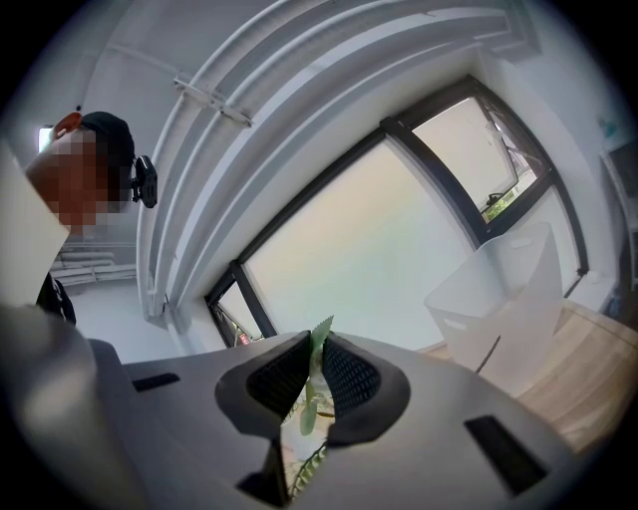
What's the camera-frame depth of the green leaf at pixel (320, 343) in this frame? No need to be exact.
10 centimeters.
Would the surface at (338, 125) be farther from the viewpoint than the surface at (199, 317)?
No.
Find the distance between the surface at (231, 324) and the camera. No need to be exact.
165 centimeters.
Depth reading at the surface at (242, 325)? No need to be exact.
160 centimeters.
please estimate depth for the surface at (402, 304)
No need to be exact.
80 centimeters.
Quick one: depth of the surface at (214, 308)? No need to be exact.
160 centimeters.
